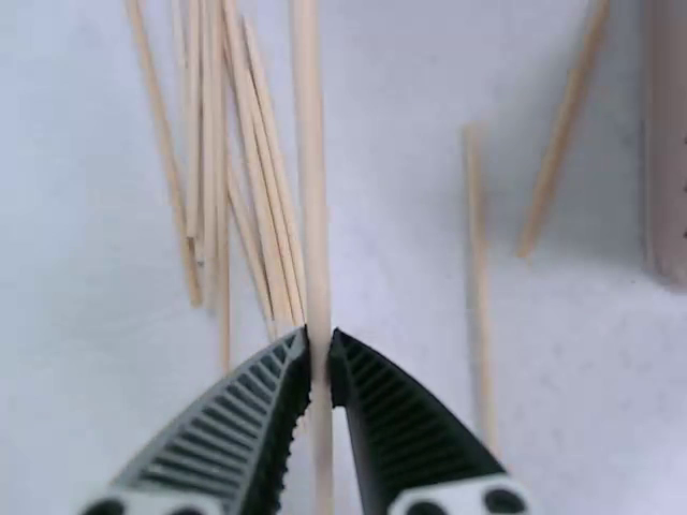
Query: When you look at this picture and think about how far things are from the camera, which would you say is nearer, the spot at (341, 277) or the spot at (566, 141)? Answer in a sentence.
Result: The spot at (566, 141) is nearer.
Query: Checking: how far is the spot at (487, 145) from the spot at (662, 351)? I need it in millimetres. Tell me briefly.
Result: Looks like 113 mm.
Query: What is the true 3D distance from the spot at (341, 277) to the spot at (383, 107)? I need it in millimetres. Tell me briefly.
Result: About 83 mm, straight-line.
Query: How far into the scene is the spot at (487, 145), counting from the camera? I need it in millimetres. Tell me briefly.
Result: Looks like 210 mm.
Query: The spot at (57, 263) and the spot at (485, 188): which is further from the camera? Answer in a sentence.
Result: I'd go with the spot at (57, 263).
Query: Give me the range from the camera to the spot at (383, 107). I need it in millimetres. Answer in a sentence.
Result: I'd estimate 220 mm.
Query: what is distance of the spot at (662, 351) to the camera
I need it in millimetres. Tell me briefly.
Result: Roughly 202 mm from the viewpoint.
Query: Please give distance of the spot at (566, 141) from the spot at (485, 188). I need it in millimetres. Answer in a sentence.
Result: My estimate is 36 mm.
